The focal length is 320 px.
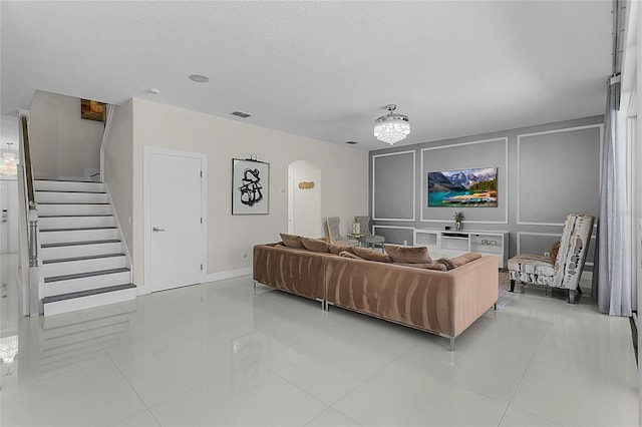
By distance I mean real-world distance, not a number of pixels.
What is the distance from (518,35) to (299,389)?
11.0 feet

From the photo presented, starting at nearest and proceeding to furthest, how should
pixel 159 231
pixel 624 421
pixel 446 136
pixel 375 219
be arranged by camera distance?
pixel 624 421 < pixel 159 231 < pixel 446 136 < pixel 375 219

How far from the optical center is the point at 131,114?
451 centimetres

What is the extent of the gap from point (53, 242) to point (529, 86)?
6653 millimetres

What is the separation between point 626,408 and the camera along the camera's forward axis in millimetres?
1982

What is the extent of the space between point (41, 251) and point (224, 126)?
3.10 m

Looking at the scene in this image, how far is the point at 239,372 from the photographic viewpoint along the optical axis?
7.95 feet

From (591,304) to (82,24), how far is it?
6.21 meters

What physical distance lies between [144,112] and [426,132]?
4986 mm

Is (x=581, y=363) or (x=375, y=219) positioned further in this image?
(x=375, y=219)

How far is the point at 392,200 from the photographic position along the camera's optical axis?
8078 mm

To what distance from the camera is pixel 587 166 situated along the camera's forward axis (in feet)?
17.8

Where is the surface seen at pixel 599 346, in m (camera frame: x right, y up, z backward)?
(2.48, -1.18, -2.85)

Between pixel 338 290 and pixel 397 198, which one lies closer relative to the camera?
pixel 338 290

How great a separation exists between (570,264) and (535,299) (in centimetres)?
63

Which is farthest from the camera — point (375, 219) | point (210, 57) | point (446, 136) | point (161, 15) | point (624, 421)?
point (375, 219)

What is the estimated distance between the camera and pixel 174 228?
491 cm

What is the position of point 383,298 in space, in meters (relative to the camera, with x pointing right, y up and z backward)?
(0.63, -0.86, -3.24)

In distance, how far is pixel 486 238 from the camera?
6438mm

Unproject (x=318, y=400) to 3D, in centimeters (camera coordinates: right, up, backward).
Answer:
(-2, -121, -207)

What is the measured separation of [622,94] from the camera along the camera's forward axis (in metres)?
3.50

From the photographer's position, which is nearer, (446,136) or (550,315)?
(550,315)

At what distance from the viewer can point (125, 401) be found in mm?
2070
